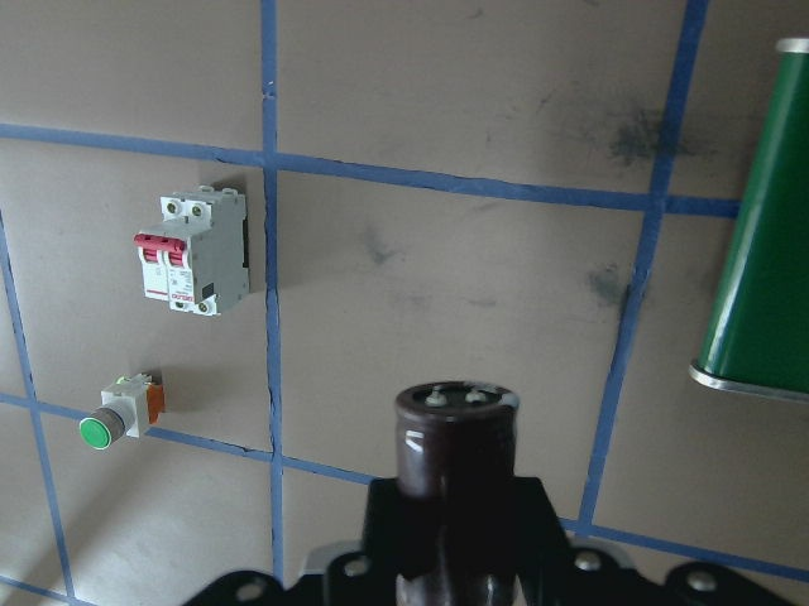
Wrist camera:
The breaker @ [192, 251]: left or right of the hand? left
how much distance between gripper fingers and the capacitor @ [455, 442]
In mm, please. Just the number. 38
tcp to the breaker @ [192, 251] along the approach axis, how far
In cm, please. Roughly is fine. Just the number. 20
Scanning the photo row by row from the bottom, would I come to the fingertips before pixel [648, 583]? no
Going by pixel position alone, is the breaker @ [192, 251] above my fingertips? yes
